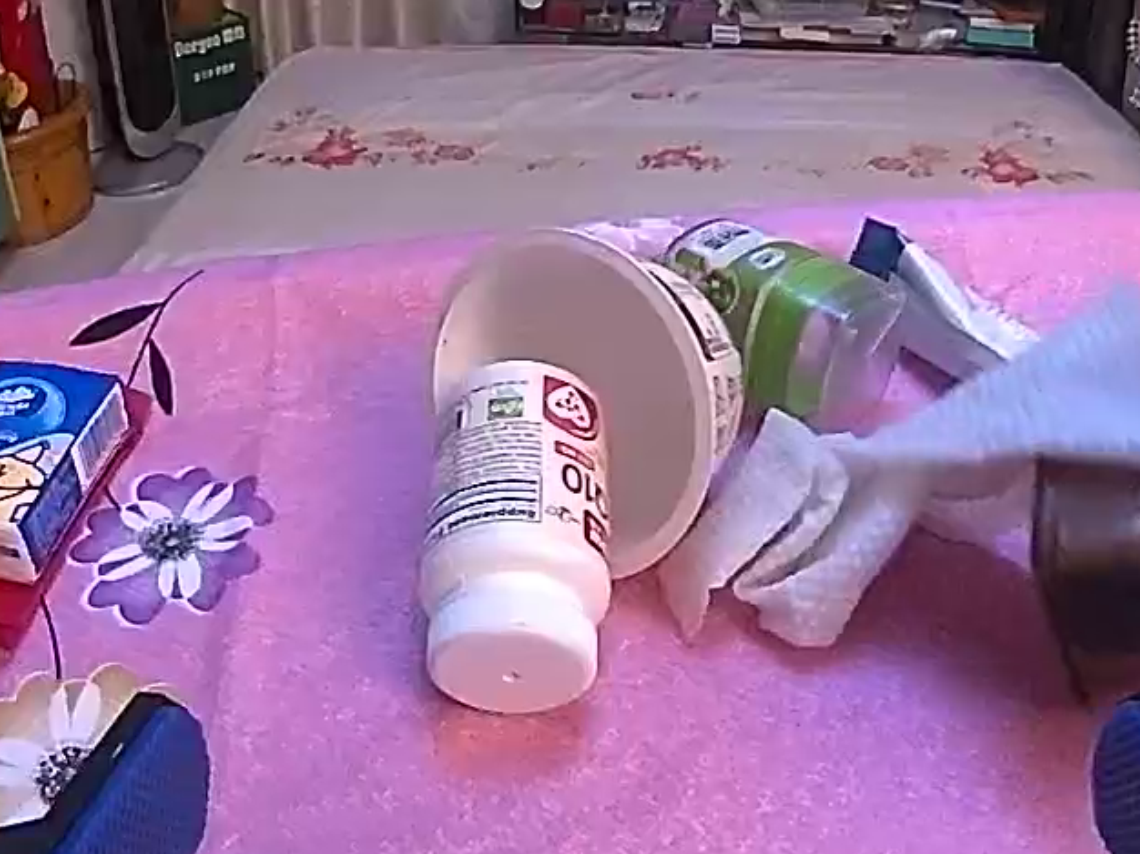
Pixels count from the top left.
1. What's the grasp width for the white bottle located at (510, 583) (cm)? Roughly is fine. Digits only.
4
2. Length of the white bottle located at (510, 583) (cm)? Roughly is fine. Digits only.
9
